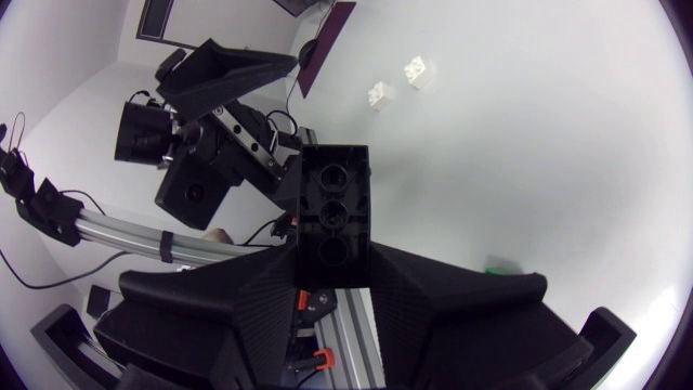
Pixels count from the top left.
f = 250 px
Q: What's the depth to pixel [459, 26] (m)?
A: 0.244 meters.
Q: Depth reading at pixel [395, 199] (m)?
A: 0.299 meters.
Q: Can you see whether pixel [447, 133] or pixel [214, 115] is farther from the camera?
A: Pixel [447, 133].
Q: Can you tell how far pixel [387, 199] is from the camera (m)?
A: 0.312 meters.
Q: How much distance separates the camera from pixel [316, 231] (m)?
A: 0.110 meters.
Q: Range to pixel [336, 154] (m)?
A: 0.121 meters.
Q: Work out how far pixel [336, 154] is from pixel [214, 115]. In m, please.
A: 0.092 meters.
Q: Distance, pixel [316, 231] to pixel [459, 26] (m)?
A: 0.310 meters.
